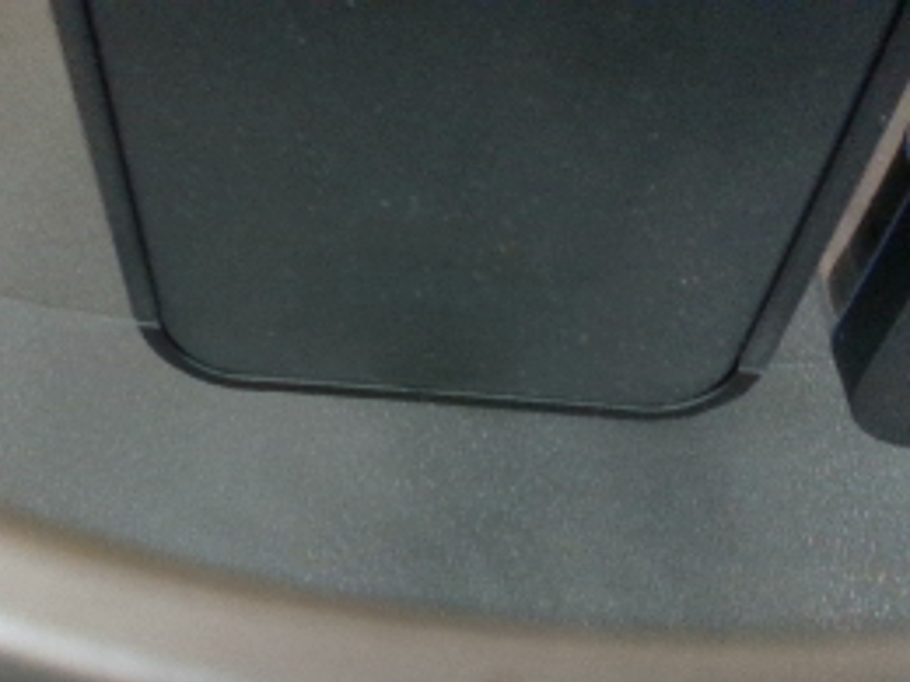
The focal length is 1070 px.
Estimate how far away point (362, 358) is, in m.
0.206
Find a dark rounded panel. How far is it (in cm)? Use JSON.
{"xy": [453, 176], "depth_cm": 16.8}
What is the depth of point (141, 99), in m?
0.162
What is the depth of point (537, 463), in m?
0.321
